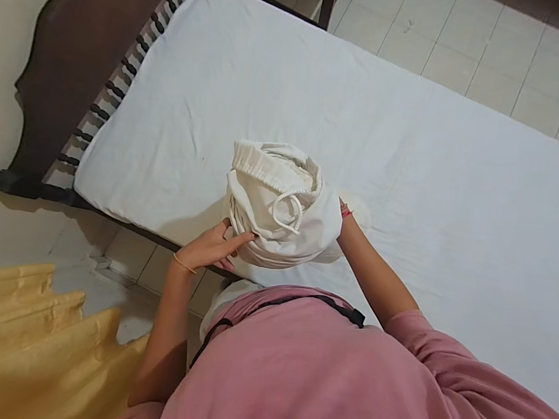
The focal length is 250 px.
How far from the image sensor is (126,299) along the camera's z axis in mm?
1216

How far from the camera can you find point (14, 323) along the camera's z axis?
1.810ft

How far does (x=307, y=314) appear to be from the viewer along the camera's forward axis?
324 mm

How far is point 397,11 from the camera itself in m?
1.623

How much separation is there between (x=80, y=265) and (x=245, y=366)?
136.6 centimetres

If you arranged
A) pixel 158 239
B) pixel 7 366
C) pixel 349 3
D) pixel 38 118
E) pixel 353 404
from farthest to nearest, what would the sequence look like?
pixel 349 3, pixel 158 239, pixel 38 118, pixel 7 366, pixel 353 404

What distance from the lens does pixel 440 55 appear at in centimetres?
157.2

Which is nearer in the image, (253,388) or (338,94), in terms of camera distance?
(253,388)

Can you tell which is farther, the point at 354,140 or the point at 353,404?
the point at 354,140

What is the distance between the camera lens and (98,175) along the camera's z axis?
90.0 cm

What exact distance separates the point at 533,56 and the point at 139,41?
2.292 m

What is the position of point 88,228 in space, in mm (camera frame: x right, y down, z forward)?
(-918, 91, 1225)

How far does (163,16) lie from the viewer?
1014mm

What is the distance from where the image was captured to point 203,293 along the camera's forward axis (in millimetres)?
1383

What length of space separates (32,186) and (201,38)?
77.3cm

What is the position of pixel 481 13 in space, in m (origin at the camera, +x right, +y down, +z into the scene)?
(1.227, -1.194, 1.551)

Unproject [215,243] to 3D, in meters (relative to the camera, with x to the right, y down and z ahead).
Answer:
(-0.098, 0.052, 0.392)

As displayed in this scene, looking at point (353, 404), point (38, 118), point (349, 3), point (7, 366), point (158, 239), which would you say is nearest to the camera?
point (353, 404)

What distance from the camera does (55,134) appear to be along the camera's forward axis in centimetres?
80.5

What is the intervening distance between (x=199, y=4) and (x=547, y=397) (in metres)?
2.129

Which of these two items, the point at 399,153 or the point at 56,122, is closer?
the point at 56,122

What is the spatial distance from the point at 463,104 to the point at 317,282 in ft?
2.989

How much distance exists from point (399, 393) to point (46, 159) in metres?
1.076
